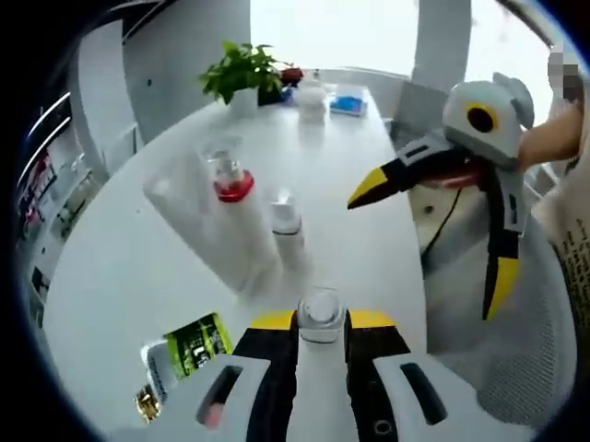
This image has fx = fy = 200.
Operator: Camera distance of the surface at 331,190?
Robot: 14.4 in
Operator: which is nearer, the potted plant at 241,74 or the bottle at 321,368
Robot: The bottle
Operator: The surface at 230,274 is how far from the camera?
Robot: 7.0 in
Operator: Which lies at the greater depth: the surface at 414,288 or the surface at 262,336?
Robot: The surface at 414,288
